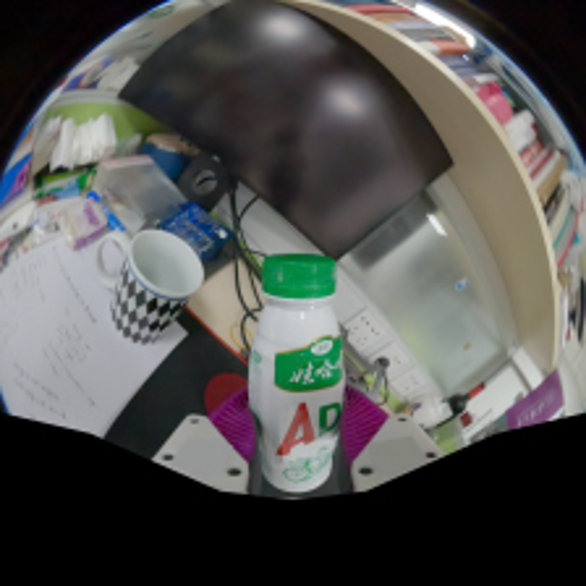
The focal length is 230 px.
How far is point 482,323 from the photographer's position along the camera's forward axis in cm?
48.1

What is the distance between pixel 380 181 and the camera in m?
0.333

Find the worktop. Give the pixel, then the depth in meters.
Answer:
[197,359], 0.255 meters

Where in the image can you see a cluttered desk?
(66, 328)

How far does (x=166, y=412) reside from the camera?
179 millimetres

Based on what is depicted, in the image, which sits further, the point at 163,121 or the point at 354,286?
the point at 354,286

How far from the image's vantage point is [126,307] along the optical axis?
161 millimetres

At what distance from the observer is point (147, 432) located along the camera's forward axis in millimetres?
147

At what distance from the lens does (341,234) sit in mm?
393

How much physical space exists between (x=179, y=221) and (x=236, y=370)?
0.862 ft

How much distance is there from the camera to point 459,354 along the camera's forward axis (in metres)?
0.528

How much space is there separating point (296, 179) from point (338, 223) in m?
0.107

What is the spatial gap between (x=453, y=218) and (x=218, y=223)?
0.491 m

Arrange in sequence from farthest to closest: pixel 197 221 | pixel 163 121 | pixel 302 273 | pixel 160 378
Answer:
1. pixel 197 221
2. pixel 163 121
3. pixel 160 378
4. pixel 302 273

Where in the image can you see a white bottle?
(299, 375)

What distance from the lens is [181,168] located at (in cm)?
38.0

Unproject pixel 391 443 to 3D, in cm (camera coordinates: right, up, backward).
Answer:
(3.9, -6.1, -7.0)

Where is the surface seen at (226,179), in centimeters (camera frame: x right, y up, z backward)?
(-12.8, 21.1, -37.8)

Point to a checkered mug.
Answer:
(153, 278)

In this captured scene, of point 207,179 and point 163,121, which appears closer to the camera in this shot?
point 163,121

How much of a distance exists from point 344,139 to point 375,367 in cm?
46.7
